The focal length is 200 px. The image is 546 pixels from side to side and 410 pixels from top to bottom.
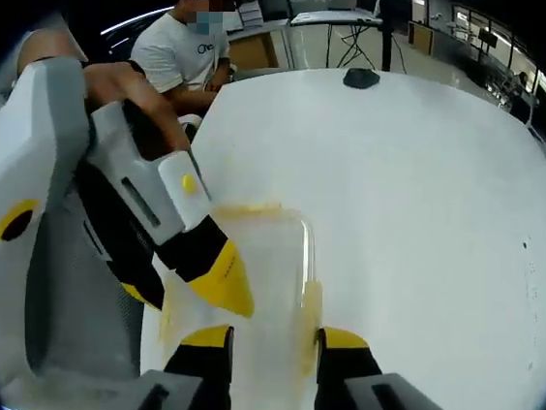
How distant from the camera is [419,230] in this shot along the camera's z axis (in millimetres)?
191

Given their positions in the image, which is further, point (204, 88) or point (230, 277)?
point (204, 88)

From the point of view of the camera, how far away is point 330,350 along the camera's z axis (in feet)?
0.211

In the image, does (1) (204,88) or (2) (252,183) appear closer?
(2) (252,183)

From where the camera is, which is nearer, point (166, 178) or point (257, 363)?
point (166, 178)

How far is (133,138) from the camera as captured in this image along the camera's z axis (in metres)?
0.066

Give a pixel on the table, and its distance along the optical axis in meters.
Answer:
(425, 195), 0.210 meters

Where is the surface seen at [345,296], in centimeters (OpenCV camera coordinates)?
(7.1, 8.7, 17.6)

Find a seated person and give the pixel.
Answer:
(183,49)

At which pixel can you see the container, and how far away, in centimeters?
(270, 263), 21.1 centimeters

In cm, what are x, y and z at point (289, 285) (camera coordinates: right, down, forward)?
(1.7, 8.0, 19.4)

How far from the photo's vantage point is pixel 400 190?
0.728 ft

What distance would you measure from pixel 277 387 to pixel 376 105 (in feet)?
1.487

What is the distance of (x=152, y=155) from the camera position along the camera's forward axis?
76 millimetres

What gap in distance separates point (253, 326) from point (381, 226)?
0.175 m

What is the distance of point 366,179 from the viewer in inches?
9.44

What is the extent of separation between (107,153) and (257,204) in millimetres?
198

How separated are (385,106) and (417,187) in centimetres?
19.5

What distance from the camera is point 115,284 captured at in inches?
8.47

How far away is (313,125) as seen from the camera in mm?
313
